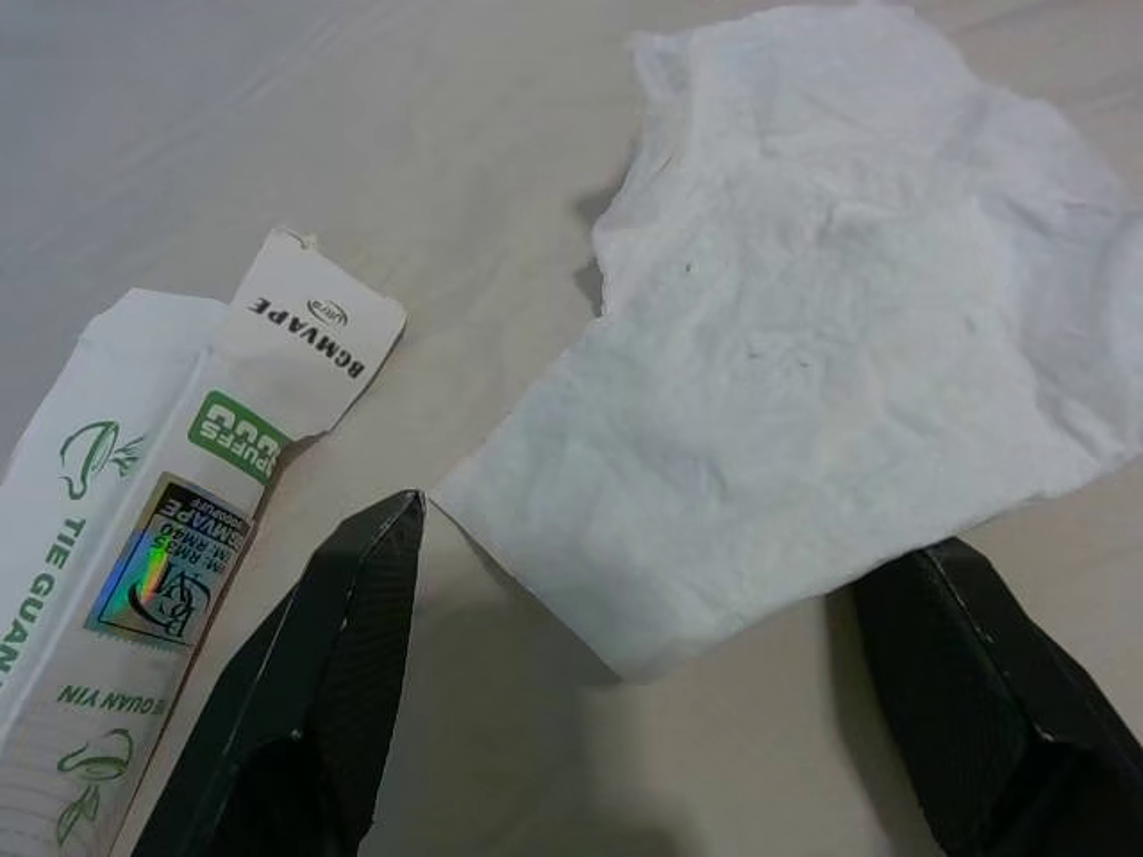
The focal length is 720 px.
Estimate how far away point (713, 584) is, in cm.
10.0
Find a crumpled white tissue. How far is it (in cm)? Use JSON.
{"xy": [840, 341], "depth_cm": 10.7}
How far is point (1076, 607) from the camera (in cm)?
9.2
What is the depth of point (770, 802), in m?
0.092
